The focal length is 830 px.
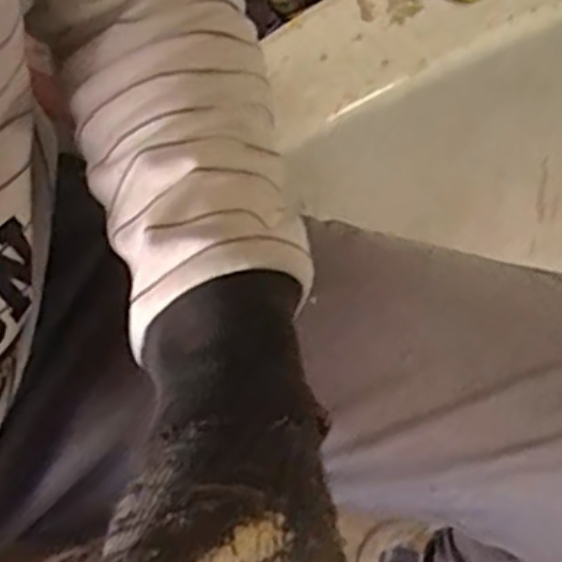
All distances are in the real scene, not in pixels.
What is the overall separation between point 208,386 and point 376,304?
0.556 ft

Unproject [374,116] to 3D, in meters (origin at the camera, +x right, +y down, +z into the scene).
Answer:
(0.063, -0.111, 0.552)

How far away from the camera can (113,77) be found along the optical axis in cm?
33.6

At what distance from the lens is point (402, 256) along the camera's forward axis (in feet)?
1.39

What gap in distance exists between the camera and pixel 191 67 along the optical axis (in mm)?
328

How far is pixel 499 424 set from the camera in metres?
0.38

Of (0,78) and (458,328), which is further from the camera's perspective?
(458,328)

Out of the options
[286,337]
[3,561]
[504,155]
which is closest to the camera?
[286,337]

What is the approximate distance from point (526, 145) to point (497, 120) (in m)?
0.05

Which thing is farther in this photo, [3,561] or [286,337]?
[3,561]

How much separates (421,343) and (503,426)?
5.4 centimetres

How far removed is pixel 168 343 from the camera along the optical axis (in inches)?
11.43

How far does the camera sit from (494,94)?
0.58 metres

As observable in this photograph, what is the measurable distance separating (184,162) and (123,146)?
33 millimetres

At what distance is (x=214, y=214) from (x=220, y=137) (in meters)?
0.04

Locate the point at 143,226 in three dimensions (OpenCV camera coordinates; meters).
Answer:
(-0.049, -0.020, 0.302)

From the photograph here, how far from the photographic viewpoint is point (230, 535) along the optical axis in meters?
0.23

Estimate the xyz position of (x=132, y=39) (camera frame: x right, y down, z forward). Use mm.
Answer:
(-59, -96, 330)

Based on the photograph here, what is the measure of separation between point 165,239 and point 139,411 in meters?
0.15

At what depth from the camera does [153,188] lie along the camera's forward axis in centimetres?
31.0

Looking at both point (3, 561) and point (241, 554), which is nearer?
point (241, 554)

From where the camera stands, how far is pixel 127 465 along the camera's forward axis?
44.2 centimetres

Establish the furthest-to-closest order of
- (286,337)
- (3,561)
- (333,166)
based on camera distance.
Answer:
(333,166) → (3,561) → (286,337)
